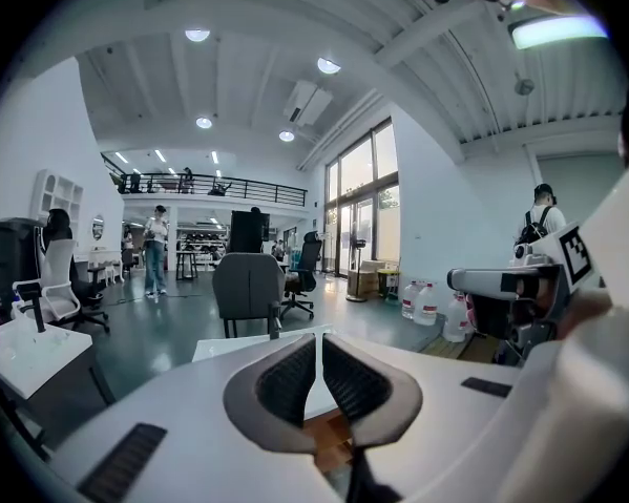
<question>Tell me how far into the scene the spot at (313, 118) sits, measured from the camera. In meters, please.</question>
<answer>It's about 3.96 meters away.</answer>
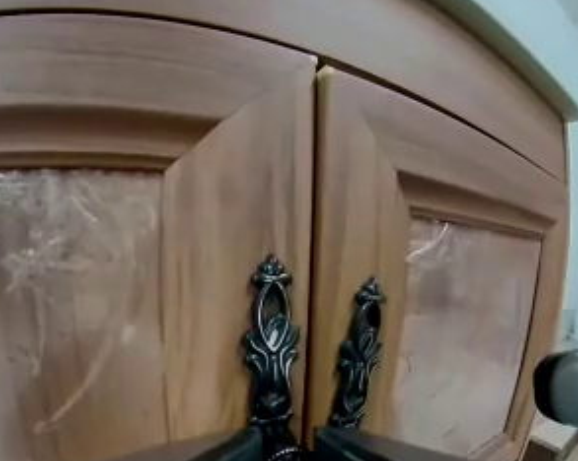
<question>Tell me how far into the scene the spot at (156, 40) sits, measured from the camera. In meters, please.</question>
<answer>It's about 0.10 meters away.</answer>
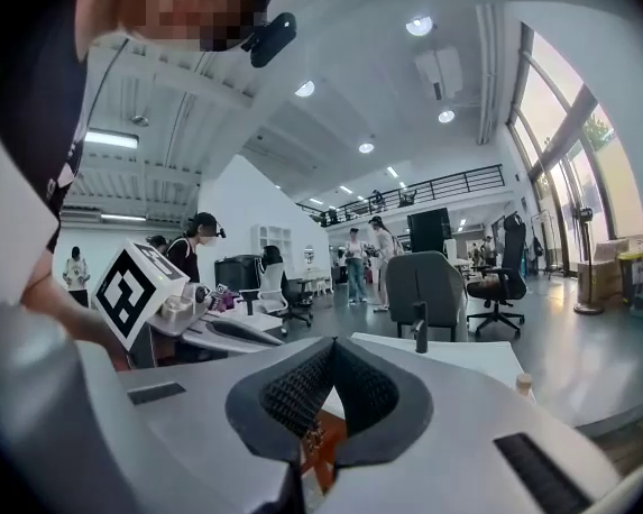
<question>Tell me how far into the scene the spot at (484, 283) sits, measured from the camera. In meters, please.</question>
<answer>It's about 1.18 meters away.</answer>
